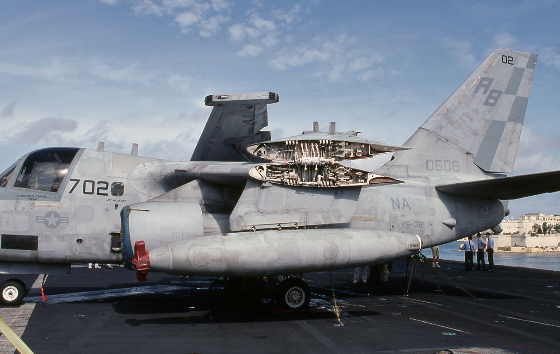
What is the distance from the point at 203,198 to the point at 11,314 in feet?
16.5

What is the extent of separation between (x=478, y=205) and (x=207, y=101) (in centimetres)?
841

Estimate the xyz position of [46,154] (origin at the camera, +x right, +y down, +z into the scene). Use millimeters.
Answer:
(-5872, -571, 10686)

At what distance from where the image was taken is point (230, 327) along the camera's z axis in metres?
8.72

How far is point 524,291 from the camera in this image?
14511mm

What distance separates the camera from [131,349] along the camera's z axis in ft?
22.6

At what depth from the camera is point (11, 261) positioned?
1032 centimetres

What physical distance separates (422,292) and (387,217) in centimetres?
425

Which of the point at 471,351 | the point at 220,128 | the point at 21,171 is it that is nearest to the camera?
the point at 471,351

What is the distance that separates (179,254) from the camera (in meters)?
8.63

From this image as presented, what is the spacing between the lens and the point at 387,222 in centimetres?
1168

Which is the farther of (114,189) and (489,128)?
(489,128)

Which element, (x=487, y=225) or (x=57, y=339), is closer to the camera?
(x=57, y=339)

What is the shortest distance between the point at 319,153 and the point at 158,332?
5265mm

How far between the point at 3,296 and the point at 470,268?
21.5 meters

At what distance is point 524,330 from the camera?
333 inches

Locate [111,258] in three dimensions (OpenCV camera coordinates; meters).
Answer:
(-4.16, 2.02, 10.57)

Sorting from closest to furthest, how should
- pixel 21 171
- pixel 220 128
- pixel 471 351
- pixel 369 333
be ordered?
pixel 471 351, pixel 369 333, pixel 21 171, pixel 220 128

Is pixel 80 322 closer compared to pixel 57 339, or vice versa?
pixel 57 339

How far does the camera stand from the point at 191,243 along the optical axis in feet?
29.0

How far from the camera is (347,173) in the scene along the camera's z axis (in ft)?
34.2

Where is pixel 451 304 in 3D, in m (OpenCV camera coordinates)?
(4.59, 3.41, 11.65)

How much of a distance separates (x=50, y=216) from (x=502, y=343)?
9.85 metres
